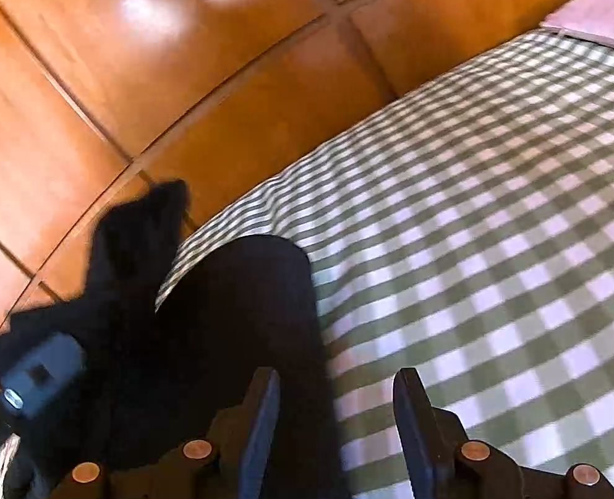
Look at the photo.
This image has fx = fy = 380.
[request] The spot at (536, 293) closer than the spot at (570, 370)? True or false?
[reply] False.
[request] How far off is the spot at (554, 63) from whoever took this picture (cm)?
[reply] 32.9 cm.
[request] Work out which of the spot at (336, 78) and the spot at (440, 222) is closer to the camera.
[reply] The spot at (440, 222).
